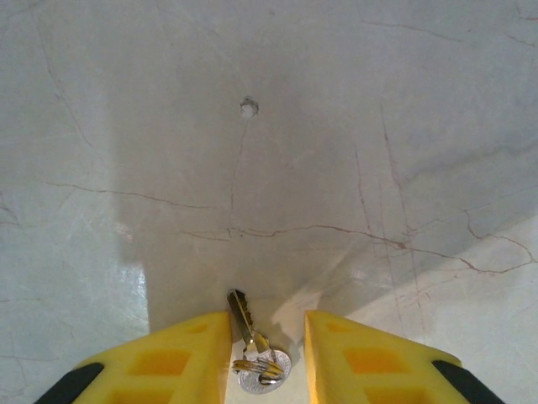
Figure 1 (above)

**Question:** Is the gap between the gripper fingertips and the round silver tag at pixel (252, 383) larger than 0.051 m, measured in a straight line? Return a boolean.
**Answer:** False

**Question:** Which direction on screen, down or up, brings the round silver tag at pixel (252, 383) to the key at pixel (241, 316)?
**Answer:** Up.

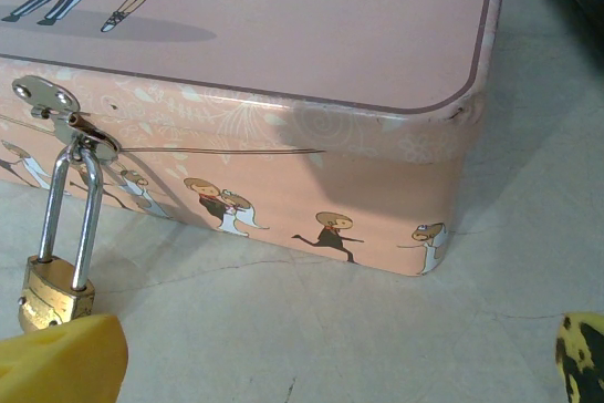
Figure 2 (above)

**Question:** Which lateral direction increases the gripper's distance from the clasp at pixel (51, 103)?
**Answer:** Right.

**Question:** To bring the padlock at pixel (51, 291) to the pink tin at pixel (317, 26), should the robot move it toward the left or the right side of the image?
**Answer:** Right.

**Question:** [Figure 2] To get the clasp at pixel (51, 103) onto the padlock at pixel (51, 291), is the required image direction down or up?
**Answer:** Down.

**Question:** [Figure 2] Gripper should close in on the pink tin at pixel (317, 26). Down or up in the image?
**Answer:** Up.

